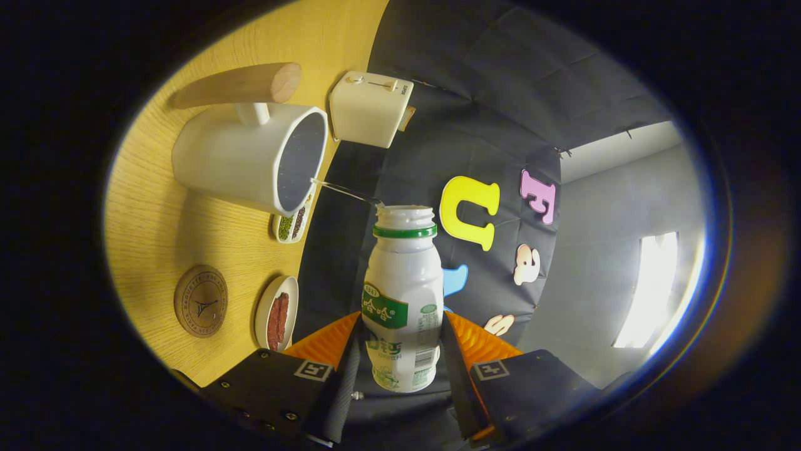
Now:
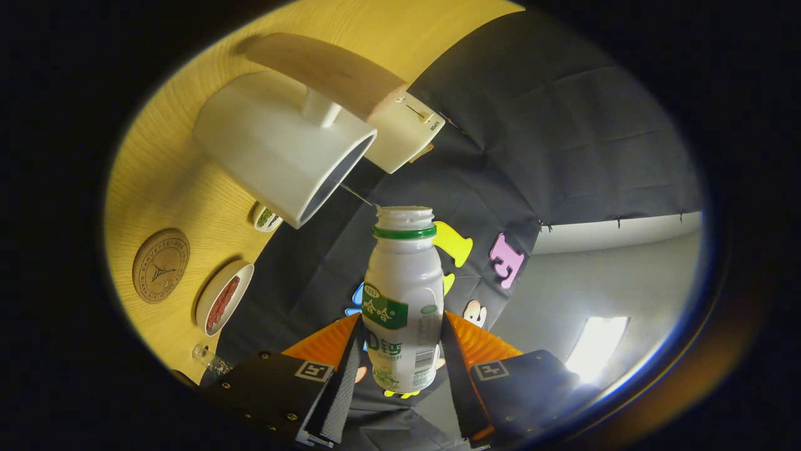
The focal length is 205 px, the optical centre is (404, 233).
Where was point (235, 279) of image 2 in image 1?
[283, 296]
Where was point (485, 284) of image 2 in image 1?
[527, 225]
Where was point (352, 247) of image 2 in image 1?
hidden
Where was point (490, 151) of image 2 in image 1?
[477, 98]
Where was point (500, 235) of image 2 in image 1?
[524, 172]
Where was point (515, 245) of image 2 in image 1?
[542, 178]
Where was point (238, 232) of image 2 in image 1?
[266, 252]
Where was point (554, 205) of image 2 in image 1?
[562, 129]
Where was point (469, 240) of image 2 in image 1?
[494, 186]
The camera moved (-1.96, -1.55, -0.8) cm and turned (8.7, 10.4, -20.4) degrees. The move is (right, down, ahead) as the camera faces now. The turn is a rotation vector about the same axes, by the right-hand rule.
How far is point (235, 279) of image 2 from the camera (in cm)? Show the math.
Match in image 1: (283, 296)
Lens distortion: too large to triangulate
Depth by eye ≈ 28.8 cm
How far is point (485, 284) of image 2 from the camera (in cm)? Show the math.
Match in image 1: (527, 225)
Lens distortion: too large to triangulate
Depth by eye ≈ 105.2 cm
